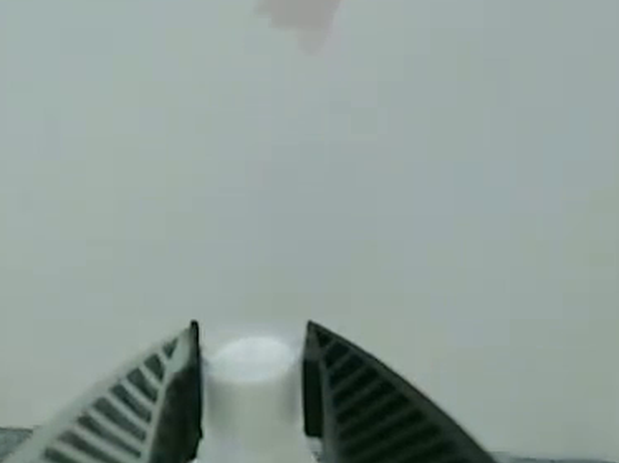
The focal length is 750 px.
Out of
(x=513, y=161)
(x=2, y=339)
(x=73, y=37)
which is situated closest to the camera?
(x=73, y=37)

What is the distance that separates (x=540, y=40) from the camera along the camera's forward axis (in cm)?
61.7

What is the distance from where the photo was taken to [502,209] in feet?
2.199

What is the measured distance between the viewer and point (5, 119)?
0.475 m

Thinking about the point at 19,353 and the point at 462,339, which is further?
the point at 462,339

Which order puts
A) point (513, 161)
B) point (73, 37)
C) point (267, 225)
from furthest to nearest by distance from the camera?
point (513, 161), point (267, 225), point (73, 37)

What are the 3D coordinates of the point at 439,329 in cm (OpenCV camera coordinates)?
(12.0, 9.1, 69.3)

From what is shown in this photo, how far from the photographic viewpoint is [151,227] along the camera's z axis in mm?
541

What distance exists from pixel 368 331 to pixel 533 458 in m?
0.279

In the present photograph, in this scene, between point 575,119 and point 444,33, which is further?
point 575,119

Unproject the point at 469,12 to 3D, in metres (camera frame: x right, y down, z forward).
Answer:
(0.125, -0.171, 0.583)

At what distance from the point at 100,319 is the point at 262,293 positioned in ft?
0.419

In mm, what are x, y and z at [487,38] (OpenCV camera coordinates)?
(142, -154, 597)

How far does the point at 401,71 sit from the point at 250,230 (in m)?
0.170

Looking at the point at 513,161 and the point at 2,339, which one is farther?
the point at 513,161

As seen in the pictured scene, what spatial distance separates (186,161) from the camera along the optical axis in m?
0.534

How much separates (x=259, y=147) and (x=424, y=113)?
0.143 metres

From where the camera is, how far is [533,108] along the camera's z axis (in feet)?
2.106

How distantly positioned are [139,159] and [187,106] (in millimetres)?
50

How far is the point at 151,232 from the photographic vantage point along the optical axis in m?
0.543

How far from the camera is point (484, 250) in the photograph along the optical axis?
680 mm

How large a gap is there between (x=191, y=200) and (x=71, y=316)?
120 mm

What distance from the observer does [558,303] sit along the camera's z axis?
0.744m
